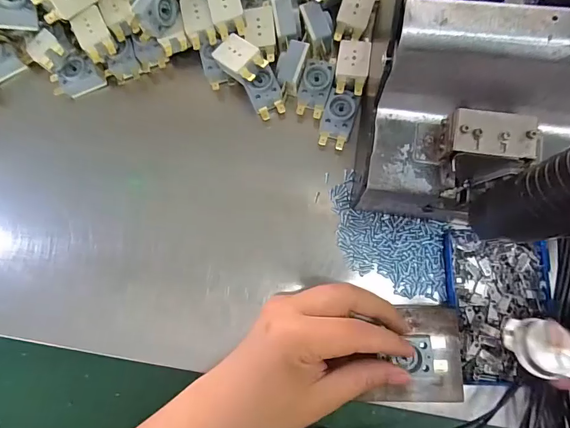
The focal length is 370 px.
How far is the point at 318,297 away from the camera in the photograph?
22.9cm

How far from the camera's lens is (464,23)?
17.9 cm

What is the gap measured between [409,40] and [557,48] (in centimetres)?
6.6

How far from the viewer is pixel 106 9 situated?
32.3 cm

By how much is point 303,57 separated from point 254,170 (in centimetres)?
16.7

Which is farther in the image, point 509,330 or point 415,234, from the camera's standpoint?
point 415,234

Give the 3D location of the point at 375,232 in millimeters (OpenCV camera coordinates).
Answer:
(74, 15, 303)

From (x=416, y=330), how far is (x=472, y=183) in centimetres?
11.0

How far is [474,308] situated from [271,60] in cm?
26.3

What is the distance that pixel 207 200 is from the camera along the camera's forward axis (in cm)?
43.5

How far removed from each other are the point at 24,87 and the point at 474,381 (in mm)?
476

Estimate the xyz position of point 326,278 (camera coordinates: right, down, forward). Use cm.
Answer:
(5.3, 8.3, 47.0)

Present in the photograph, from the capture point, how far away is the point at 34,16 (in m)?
0.334

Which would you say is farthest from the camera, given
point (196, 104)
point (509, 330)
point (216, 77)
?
point (196, 104)

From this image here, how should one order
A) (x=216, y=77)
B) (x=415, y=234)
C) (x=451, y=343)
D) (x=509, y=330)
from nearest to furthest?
(x=509, y=330) < (x=451, y=343) < (x=415, y=234) < (x=216, y=77)

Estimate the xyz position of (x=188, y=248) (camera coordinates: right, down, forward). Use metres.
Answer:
(-0.114, 0.042, 0.430)

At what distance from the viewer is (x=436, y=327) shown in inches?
10.42

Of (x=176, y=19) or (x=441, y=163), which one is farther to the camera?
(x=176, y=19)

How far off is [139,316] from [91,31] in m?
0.282

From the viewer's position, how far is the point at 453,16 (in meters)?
0.179

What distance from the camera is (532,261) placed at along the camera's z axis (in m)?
0.279

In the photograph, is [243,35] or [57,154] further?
[57,154]

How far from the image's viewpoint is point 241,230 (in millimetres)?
456
